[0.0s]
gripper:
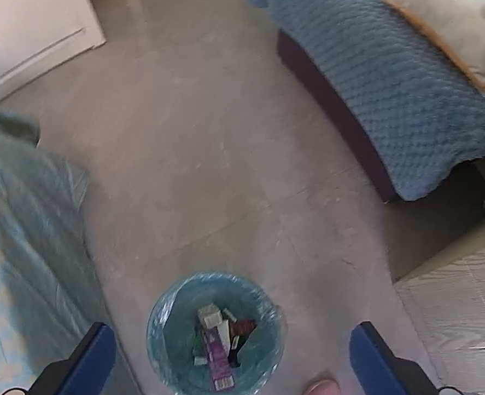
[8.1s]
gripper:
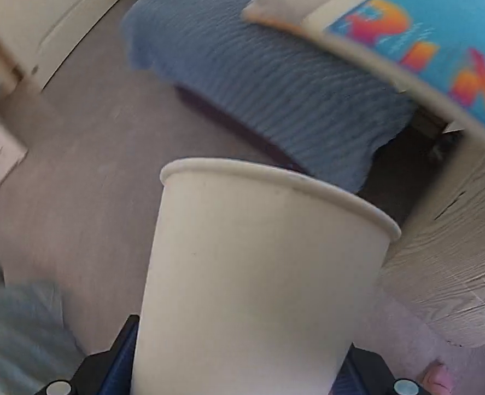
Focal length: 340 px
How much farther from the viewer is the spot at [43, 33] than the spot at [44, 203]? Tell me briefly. The spot at [43, 33] is farther by 7.8 inches.
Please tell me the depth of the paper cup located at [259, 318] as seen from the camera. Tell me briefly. Maybe 2.7 inches.
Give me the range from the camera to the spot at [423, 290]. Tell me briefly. Depth: 26.5 inches.
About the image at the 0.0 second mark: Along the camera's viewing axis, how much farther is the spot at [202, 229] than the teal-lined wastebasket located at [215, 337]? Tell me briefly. I'd say 8.5 inches.
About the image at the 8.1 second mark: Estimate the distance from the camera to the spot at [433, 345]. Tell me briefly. Approximately 30.9 inches.
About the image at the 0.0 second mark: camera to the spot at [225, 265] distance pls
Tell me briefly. It's roughly 34.7 inches from the lens.
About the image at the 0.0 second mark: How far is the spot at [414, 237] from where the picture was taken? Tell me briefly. About 36.0 inches.
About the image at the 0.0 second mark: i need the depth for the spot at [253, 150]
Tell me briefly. Looks like 40.3 inches.
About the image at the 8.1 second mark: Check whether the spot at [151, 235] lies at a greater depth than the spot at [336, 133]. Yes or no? Yes.
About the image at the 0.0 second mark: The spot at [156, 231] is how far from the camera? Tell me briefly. Around 36.2 inches.
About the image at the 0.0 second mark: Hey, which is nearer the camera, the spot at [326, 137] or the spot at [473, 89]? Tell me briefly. The spot at [473, 89] is in front.
